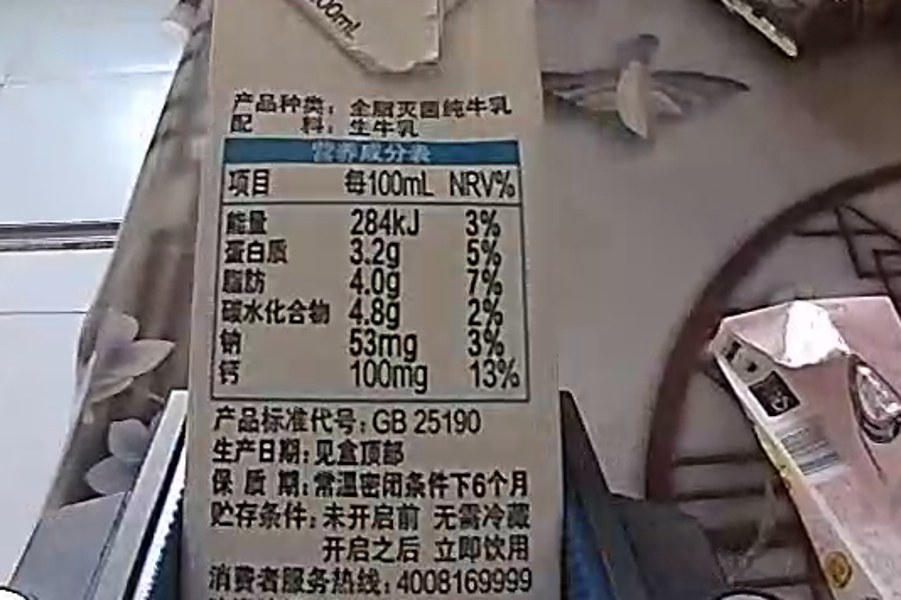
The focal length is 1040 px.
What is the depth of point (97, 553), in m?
0.089
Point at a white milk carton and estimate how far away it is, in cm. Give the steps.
Position in the image: (372, 386)
Endpoints: (188, 439), (555, 439)
Size in pixels = 555 − 188 = 367 px
Physical size ≈ 3.6 cm
Distance = focal length × physical size / size in pixels = 1040 × 3.6 / 367 = 10.2 cm
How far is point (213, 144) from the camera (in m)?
0.110
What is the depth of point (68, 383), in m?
1.378
